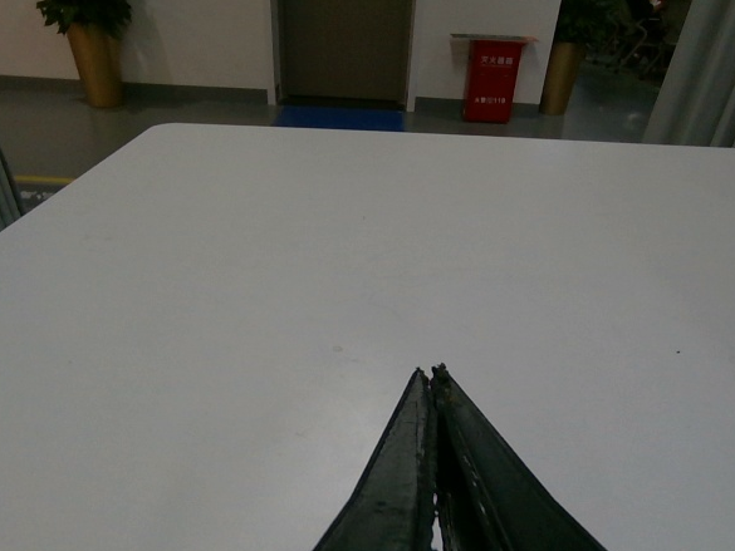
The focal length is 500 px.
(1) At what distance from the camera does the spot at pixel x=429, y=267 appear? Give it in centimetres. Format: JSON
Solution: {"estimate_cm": 36.4}
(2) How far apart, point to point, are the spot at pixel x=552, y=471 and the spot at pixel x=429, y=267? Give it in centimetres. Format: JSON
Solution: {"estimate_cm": 17.8}
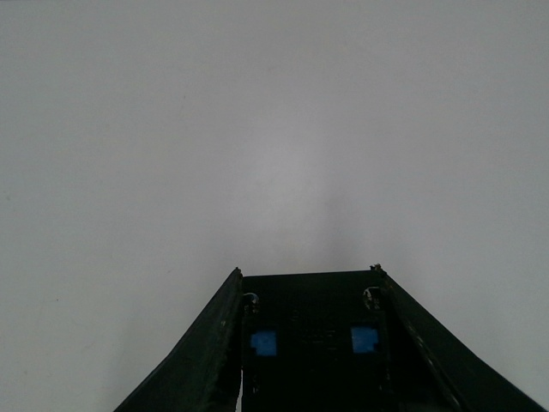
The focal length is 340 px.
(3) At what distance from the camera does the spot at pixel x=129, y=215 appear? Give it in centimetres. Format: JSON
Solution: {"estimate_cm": 21.2}
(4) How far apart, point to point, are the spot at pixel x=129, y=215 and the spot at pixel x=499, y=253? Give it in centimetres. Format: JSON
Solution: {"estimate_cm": 21.9}
